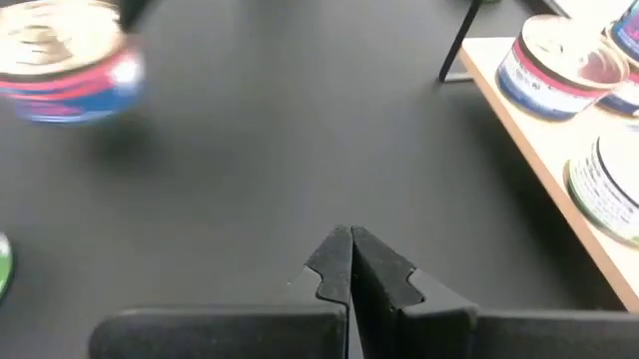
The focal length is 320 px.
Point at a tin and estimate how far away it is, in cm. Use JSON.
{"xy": [602, 171], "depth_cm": 21.6}
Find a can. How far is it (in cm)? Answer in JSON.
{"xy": [562, 69], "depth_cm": 24.1}
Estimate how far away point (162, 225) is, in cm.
22.1
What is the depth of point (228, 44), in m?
0.33
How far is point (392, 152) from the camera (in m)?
0.29
